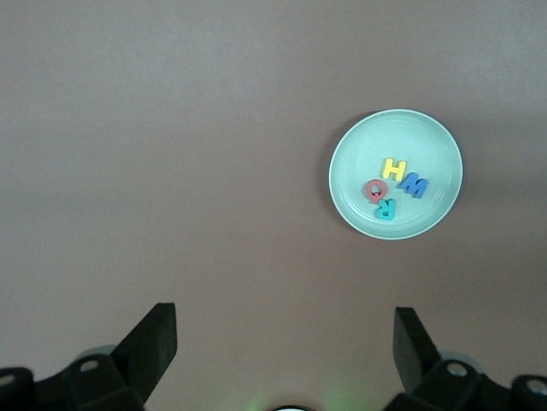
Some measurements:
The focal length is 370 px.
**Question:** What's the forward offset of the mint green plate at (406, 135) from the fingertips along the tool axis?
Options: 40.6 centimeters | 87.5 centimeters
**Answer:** 40.6 centimeters

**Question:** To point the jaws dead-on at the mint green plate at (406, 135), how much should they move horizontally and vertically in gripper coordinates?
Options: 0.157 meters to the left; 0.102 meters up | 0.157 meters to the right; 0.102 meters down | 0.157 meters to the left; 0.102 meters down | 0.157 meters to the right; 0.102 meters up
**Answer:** 0.157 meters to the right; 0.102 meters up

